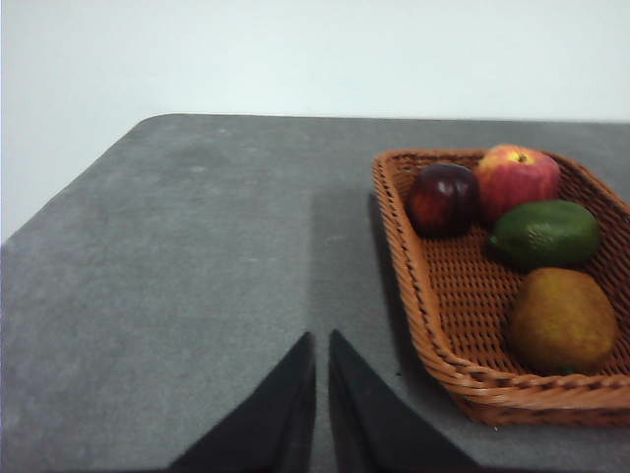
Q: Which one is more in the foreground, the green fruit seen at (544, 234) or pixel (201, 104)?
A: the green fruit seen at (544, 234)
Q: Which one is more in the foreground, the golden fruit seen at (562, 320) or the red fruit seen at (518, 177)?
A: the golden fruit
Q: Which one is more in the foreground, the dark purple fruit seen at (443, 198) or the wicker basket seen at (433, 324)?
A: the wicker basket
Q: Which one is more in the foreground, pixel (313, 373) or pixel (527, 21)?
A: pixel (313, 373)
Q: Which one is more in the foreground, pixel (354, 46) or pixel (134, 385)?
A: pixel (134, 385)
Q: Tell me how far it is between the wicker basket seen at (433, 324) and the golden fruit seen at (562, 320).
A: 0.080 m
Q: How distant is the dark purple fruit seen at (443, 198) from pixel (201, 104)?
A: 0.481 m
